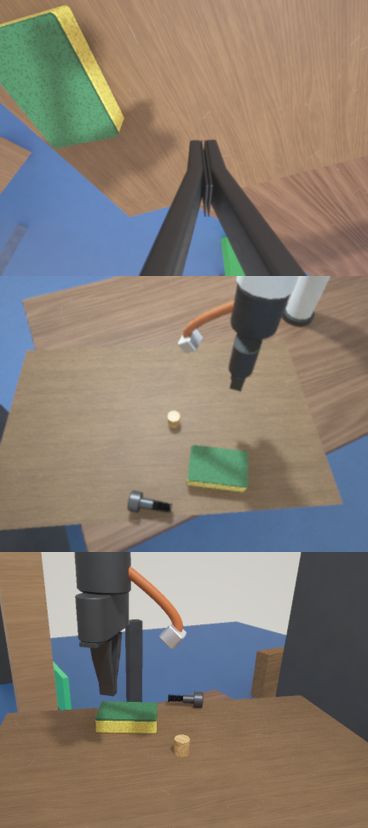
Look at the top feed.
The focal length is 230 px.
camera depth of the sponge (centimeters): 18.7
the sponge lateral offset from jaws (centimeters; positive means right): -11.3
